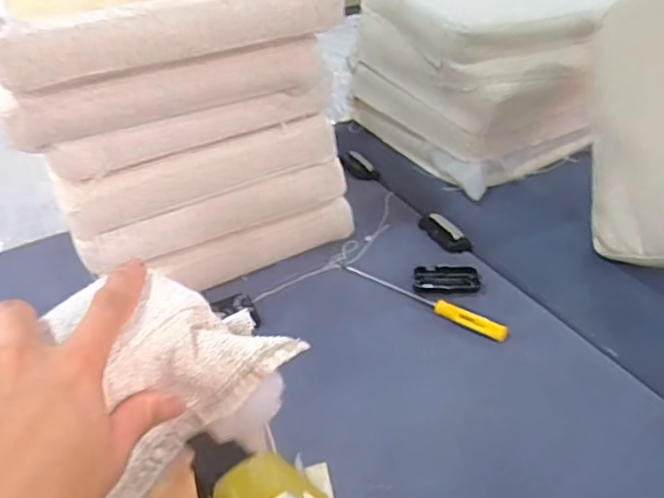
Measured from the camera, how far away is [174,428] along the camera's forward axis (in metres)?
0.355

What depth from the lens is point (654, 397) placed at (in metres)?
0.792

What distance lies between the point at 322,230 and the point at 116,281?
28.61 inches

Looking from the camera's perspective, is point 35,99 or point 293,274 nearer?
point 35,99

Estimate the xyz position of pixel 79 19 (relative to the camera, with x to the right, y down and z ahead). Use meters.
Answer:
(-0.291, -0.265, 0.684)

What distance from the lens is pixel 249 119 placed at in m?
0.925

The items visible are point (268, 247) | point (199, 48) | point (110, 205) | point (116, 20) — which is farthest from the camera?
point (268, 247)

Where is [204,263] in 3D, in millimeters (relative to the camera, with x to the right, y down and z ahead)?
(-216, 25, 994)

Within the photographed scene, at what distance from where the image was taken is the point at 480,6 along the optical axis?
123.3cm

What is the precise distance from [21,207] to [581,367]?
1309 mm

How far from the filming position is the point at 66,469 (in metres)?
0.248

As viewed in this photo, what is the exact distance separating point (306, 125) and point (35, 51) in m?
0.419

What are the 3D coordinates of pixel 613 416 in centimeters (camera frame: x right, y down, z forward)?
(38.3, 22.8, 77.6)

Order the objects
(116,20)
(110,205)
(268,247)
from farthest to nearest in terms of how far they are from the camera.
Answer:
(268,247) → (110,205) → (116,20)

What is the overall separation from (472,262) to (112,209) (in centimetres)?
59.6

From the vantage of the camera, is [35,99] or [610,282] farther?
[610,282]

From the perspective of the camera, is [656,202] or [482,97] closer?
[656,202]

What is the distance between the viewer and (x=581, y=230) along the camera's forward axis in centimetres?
103.6

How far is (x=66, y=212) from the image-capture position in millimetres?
853

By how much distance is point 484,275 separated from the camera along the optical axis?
985mm

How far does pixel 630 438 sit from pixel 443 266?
398 millimetres

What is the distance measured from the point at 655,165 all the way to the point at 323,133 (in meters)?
0.522

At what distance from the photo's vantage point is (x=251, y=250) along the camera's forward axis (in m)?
1.026
